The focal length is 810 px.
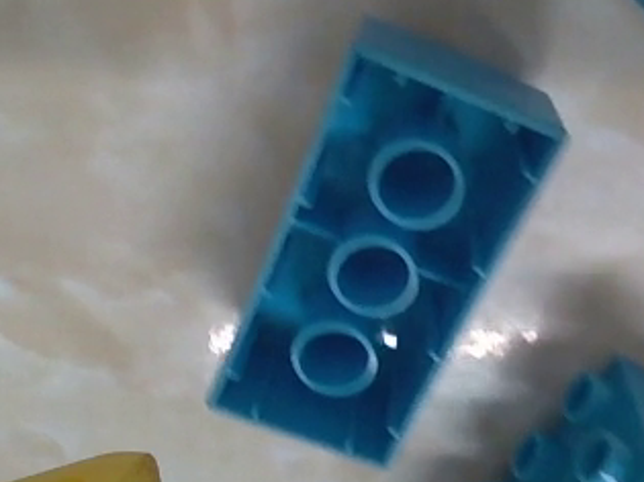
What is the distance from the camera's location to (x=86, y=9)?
12.9 centimetres

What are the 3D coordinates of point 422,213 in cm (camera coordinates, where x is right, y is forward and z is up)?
(1.4, 11.4, 0.4)

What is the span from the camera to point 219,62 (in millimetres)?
130

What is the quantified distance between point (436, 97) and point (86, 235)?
2.73 inches

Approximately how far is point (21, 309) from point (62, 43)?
52 millimetres

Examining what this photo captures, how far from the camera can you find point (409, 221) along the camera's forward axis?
11.3 centimetres

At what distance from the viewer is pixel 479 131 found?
0.12 meters

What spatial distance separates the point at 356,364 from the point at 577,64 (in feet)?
0.19

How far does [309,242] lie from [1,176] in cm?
5.8

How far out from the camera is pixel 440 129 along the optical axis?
0.11 meters

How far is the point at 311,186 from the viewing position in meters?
0.12

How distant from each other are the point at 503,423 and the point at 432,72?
0.08 m

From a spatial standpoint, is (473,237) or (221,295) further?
(221,295)

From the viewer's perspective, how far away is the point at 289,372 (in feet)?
0.44

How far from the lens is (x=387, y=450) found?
0.432 feet

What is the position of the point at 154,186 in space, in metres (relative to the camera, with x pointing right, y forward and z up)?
(-0.028, 0.141, 0.009)

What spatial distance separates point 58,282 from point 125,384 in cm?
2.4

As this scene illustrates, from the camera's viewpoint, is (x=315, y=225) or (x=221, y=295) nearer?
(x=315, y=225)

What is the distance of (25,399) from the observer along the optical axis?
0.17 meters

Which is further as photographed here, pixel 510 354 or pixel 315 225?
pixel 510 354

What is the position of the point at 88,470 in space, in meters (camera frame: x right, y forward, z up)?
(-0.024, 0.089, -0.024)
